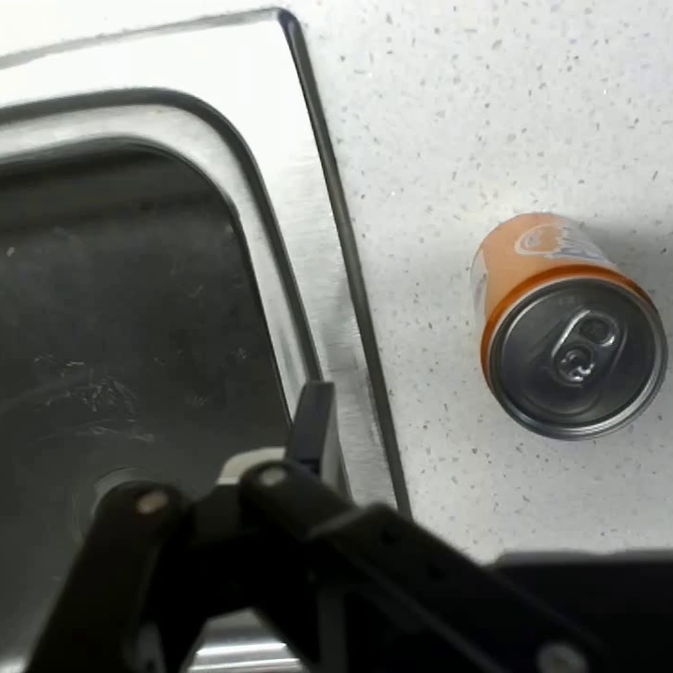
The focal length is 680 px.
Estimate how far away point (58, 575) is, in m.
0.556
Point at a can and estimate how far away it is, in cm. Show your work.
Pixel: (575, 351)
Edges: (491, 391), (620, 271)
Apparent size = √((620 - 491)² + (391 - 271)²) = 176 px
Actual size ≈ 5.3 cm
Depth = focal length × actual size / apparent size = 680 × 5.3 / 176 = 20.5 cm
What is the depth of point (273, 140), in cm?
29.3
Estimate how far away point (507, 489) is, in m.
0.343
